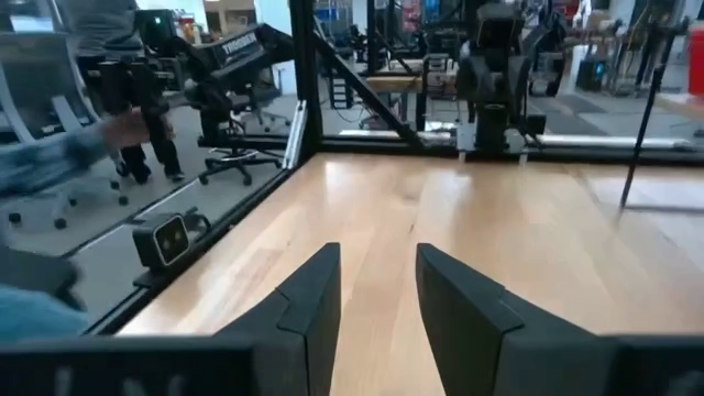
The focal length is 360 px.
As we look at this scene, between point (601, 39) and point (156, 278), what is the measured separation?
5.028 meters

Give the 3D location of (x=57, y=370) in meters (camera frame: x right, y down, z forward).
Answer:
(-0.029, 0.017, 0.035)

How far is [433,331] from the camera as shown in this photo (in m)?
0.095

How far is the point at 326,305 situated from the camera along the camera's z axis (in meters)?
0.072

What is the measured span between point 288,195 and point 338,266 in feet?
1.610

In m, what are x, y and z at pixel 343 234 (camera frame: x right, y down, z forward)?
(-0.010, 0.044, 0.450)

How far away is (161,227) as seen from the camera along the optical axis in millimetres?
367

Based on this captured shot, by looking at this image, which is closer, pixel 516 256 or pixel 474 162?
pixel 516 256

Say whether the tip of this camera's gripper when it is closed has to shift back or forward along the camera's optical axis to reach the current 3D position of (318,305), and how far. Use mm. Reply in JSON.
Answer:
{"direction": "back", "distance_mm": 43}

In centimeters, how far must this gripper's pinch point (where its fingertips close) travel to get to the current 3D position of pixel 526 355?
5.7

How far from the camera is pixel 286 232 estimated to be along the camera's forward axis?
0.459 metres

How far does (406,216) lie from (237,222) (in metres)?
0.234

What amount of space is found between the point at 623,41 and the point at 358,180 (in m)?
4.757

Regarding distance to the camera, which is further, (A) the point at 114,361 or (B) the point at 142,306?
(B) the point at 142,306

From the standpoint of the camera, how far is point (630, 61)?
3.931 meters

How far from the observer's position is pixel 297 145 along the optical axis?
691mm

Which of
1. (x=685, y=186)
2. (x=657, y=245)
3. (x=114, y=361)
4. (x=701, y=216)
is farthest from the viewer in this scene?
(x=685, y=186)

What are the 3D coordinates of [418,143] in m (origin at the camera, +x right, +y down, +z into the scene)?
(0.133, -0.110, 0.705)

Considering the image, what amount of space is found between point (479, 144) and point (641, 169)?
27.2 cm

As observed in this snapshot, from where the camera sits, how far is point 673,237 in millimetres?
417

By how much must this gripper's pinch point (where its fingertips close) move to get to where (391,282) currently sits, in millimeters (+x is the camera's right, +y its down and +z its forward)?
(29, 64, 249)

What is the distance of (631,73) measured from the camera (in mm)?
3956

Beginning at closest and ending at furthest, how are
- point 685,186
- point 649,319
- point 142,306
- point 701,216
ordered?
point 649,319 → point 142,306 → point 701,216 → point 685,186

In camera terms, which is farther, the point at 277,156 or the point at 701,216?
the point at 277,156

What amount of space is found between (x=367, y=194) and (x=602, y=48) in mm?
4725

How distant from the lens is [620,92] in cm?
402.3

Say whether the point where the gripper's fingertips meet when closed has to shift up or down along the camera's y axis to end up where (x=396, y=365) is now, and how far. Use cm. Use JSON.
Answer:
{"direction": "down", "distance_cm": 10.7}
